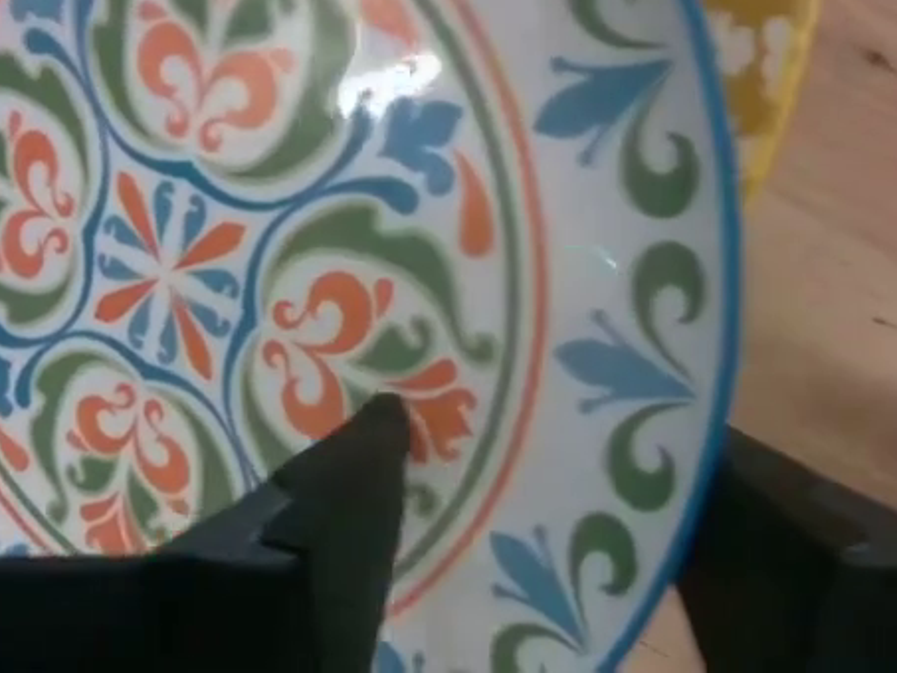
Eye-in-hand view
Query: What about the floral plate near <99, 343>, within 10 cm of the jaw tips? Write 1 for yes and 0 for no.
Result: 1
